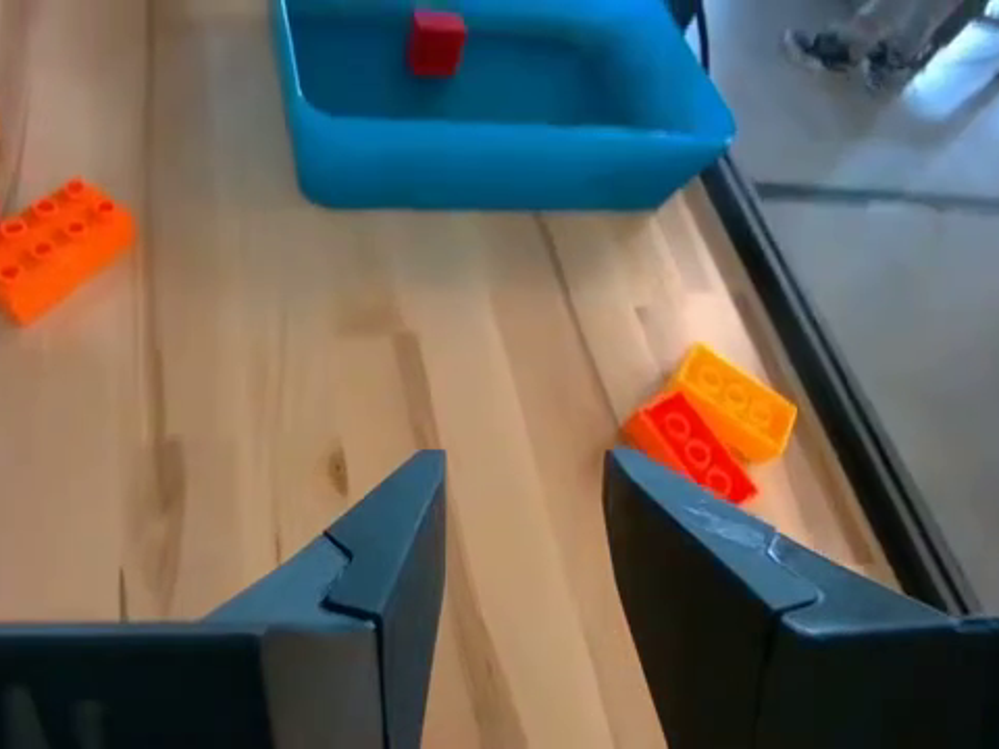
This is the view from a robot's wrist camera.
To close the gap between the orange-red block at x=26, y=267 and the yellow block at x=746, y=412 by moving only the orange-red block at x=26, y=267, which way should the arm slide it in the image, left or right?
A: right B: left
A
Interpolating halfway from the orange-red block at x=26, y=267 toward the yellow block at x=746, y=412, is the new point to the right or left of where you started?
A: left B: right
B
